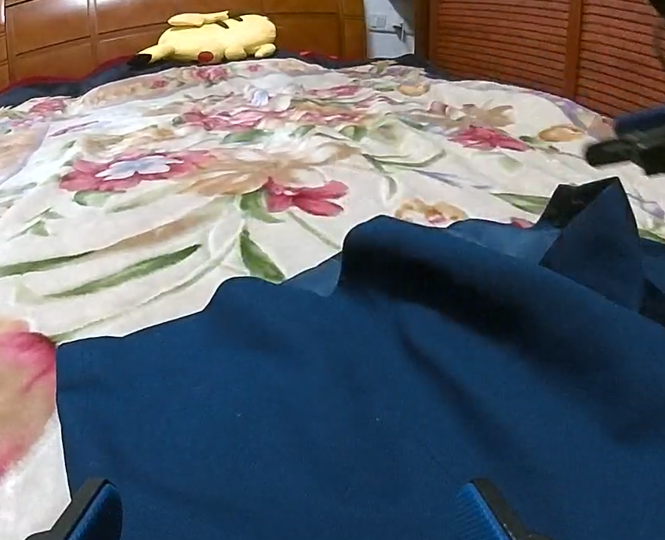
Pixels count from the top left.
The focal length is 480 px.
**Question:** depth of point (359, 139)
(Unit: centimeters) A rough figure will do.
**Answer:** About 62 centimeters

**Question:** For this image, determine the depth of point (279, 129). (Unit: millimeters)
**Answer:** About 674 millimeters

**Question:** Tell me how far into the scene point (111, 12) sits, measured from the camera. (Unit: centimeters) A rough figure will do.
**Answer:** About 131 centimeters

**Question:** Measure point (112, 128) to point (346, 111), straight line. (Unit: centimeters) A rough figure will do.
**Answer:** About 40 centimeters

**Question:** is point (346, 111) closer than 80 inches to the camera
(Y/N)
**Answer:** Y

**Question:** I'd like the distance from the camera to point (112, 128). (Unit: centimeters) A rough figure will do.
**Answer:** About 76 centimeters

